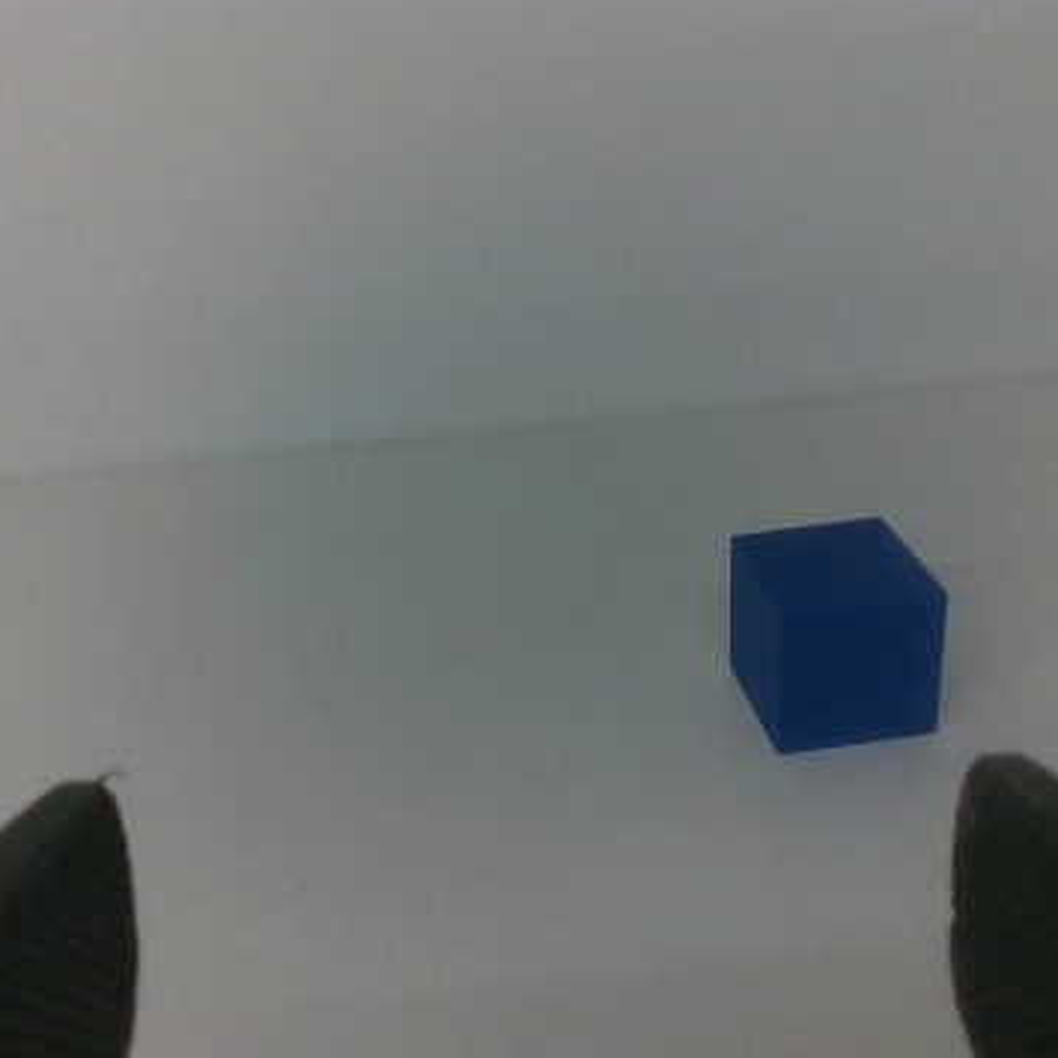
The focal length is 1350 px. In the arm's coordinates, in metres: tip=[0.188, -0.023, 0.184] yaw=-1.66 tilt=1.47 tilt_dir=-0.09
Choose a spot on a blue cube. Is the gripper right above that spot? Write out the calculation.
Blue cube: at (838, 600)
Spot straight below the gripper: below the picture
Error right in the picture ≈ 0.088 m
Error up in the picture ≈ 0.241 m
Picture right, in the arm's axes = (cos(yaw), sin(yaw)) = (cos(-1.66), sin(-1.66)) = (-0.089, -0.996)
Picture up, in the arm's axes = (-sin(yaw), cos(yaw)) = (0.996, -0.089)
Move = error right · picture right + error up · picture up = 0.088 · (-0.089, -0.996) + 0.241 · (0.996, -0.089) = (0.232, -0.109) m
New position = tip + move = (0.188, -0.023) + (0.232, -0.109) = (0.420, -0.132) m
Length of the move = √(0.232² + (-0.109)²) = 0.256 m
Lined up (within 0.02 m)? 0.256 ≥ 0.02, so no
